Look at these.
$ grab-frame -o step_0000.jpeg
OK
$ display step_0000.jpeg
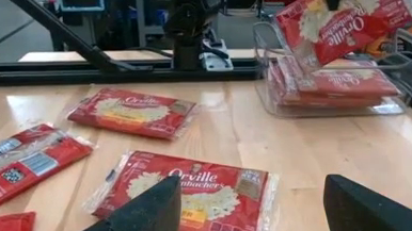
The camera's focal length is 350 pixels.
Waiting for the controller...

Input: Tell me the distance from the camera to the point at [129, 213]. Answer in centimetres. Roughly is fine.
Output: It's 8cm away.
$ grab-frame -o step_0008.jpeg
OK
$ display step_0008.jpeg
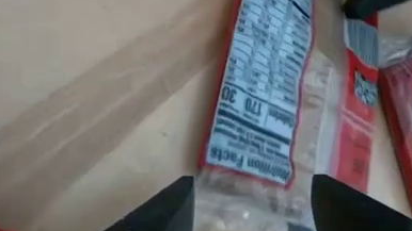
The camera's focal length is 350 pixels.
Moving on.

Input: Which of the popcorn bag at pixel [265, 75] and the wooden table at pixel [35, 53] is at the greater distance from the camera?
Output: I think the popcorn bag.
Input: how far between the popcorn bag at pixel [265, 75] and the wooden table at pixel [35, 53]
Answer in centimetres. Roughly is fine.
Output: It's about 9cm.
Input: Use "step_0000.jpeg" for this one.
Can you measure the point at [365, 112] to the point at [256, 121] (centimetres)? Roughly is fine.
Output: Just about 17cm.
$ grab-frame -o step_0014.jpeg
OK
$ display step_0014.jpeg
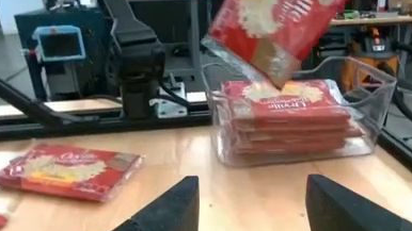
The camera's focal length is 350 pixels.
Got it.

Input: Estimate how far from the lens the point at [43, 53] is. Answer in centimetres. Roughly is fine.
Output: About 243cm.
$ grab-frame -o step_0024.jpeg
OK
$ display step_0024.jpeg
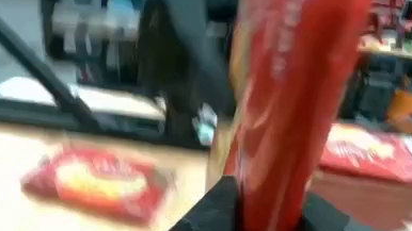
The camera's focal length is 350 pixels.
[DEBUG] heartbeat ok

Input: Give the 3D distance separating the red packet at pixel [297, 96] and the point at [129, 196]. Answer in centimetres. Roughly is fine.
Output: That's roughly 36cm.
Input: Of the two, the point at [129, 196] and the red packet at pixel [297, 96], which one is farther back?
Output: That's the point at [129, 196].
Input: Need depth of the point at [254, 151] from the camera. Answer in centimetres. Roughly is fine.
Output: 8cm from the camera.
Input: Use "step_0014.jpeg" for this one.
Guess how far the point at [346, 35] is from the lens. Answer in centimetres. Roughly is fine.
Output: Around 308cm.
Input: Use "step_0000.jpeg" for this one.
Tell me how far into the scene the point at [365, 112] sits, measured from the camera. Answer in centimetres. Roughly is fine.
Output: I'd estimate 53cm.
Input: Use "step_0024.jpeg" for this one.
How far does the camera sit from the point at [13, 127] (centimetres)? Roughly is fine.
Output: The camera is 53cm from the point at [13, 127].
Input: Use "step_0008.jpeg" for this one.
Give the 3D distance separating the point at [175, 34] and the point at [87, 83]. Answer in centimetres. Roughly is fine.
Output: The distance is about 4cm.
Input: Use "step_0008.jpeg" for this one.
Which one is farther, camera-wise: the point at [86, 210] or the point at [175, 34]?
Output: Looks like the point at [175, 34].
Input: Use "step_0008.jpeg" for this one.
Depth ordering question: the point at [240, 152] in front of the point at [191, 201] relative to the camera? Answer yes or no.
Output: no
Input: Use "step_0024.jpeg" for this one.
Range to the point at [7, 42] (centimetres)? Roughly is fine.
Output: Somewhere near 48cm.
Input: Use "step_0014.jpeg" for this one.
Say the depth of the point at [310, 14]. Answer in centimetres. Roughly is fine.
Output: It's 29cm away.
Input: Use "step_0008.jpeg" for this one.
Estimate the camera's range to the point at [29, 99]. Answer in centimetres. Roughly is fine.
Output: Around 10cm.
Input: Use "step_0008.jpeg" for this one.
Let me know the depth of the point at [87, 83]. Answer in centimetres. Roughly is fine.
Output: It's 11cm away.
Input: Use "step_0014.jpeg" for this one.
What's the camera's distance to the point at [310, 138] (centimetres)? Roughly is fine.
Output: Approximately 45cm.
